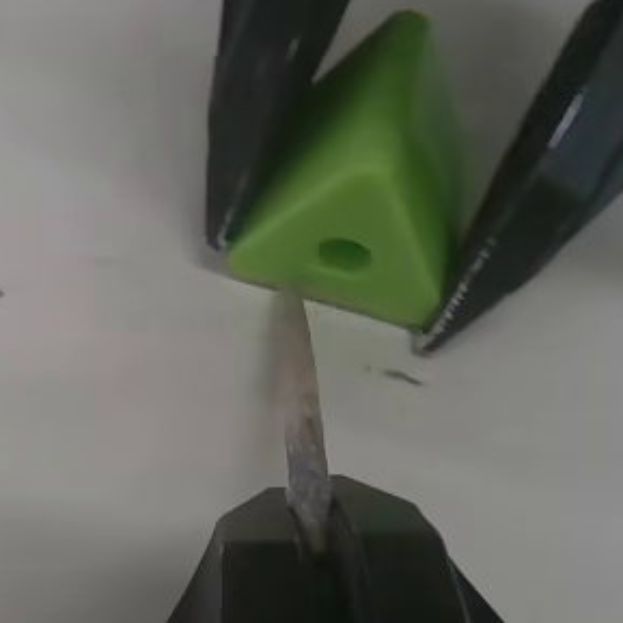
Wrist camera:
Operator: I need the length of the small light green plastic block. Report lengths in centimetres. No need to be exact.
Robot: Probably 4 cm.
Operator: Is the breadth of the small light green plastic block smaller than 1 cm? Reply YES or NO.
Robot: NO
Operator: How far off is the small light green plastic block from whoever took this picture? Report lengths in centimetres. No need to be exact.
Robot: It's roughly 11 cm from the lens.
